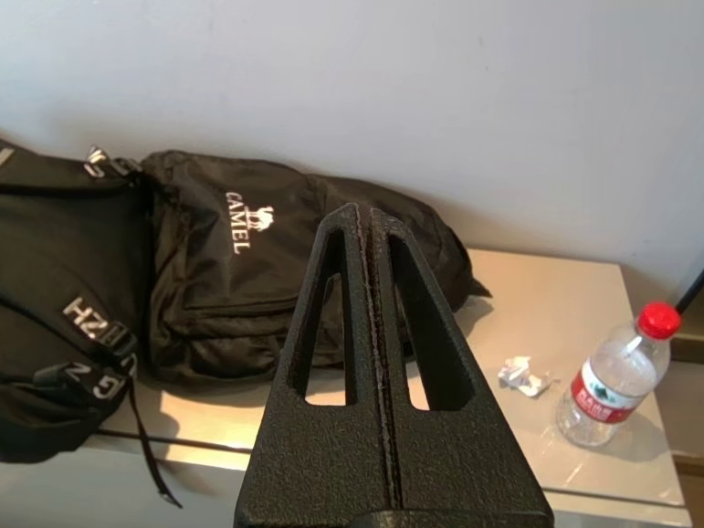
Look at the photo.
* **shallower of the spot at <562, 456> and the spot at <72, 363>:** the spot at <72, 363>
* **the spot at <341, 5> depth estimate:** 60.0 cm
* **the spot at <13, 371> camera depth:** 49.0 cm
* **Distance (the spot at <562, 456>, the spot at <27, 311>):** 54.9 cm
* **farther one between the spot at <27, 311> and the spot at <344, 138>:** the spot at <344, 138>
